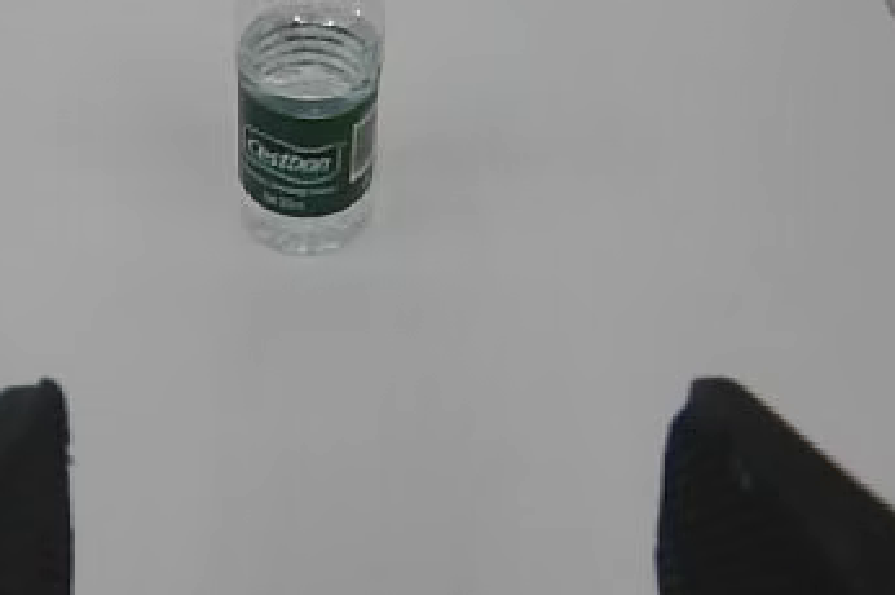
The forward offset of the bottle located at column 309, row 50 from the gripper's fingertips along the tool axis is 35.7 cm.
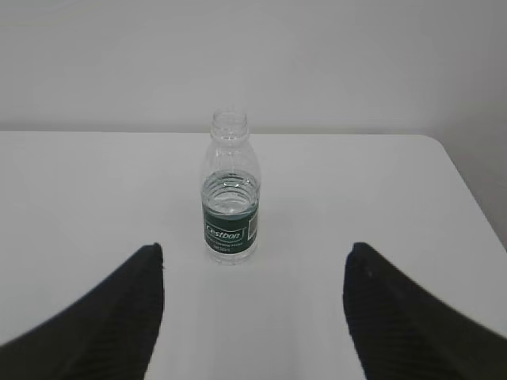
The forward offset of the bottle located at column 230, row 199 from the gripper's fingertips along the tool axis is 22.7 cm.
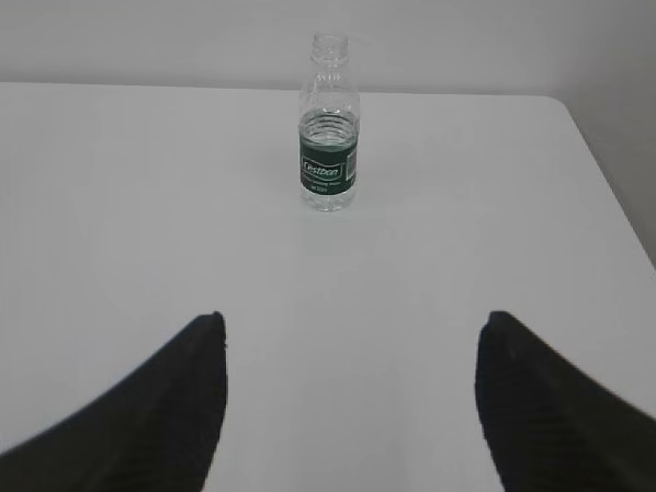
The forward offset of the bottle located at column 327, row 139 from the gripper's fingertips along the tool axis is 38.7 cm.
